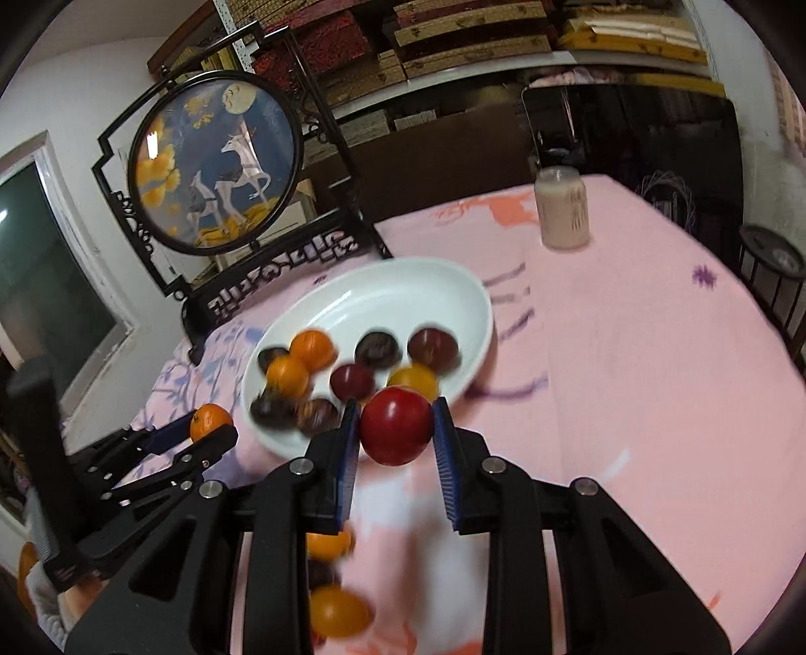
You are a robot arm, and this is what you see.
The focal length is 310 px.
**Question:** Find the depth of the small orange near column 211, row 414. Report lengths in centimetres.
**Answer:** about 18.3 centimetres

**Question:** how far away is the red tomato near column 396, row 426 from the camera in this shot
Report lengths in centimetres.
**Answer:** about 11.1 centimetres

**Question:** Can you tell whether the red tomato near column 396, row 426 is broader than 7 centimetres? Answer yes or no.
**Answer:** no

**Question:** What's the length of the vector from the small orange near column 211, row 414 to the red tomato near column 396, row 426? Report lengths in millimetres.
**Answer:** about 151 millimetres

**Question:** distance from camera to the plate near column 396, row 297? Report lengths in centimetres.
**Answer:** about 35.4 centimetres

